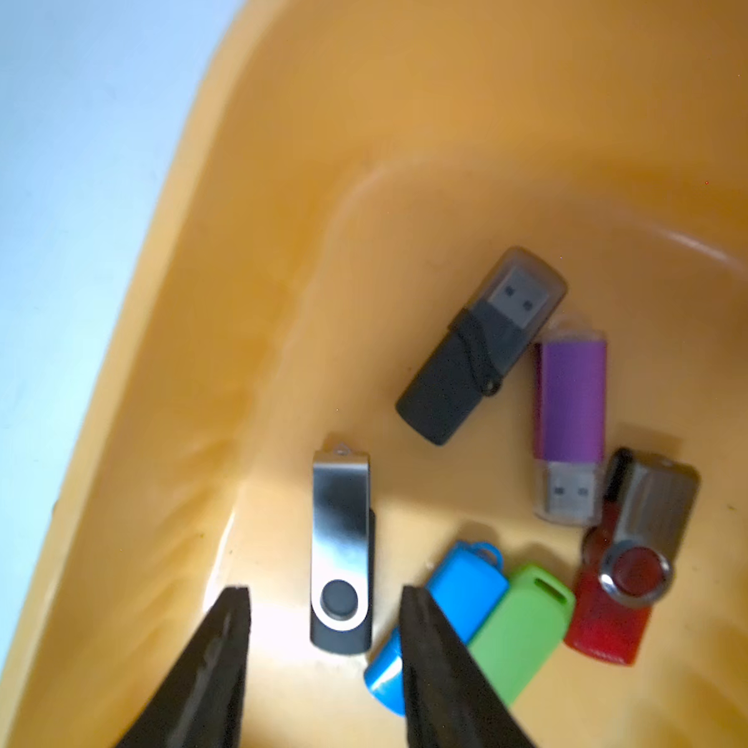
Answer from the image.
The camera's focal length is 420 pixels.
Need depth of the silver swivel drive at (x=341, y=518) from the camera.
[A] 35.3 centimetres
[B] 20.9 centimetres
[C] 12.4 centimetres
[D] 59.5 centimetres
C
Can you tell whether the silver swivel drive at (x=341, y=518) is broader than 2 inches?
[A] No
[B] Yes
A
